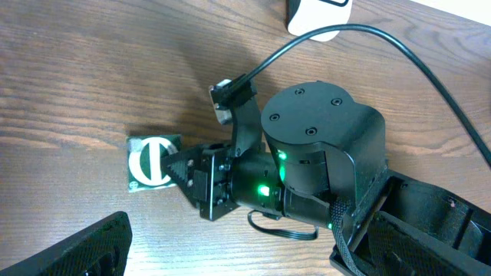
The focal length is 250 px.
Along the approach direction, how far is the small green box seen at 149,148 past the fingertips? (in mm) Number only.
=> 184
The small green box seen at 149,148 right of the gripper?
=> Nope.
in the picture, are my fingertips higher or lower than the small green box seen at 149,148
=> Lower.
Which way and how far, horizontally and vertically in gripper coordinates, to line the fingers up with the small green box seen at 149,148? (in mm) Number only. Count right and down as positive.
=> [-114, 65]
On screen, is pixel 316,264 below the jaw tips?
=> Yep.
